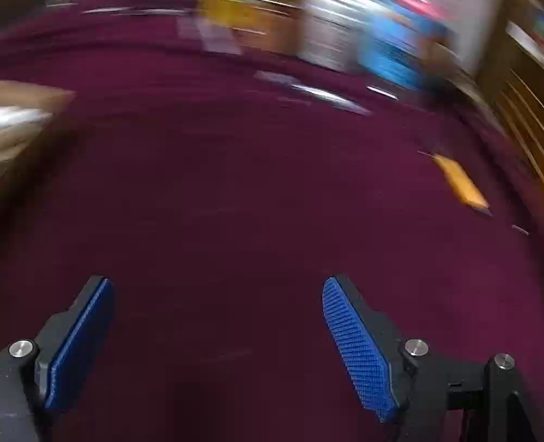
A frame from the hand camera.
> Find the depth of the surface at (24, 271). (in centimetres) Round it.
It's 17 centimetres away.
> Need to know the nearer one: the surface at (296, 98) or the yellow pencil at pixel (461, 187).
The yellow pencil at pixel (461, 187).
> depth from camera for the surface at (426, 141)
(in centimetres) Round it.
That's 36 centimetres.
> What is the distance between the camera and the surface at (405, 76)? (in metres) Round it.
It's roughly 0.38 metres from the lens.
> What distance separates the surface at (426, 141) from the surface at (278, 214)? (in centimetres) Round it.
Just about 23 centimetres.
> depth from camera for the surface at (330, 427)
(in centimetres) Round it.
Its depth is about 16 centimetres.
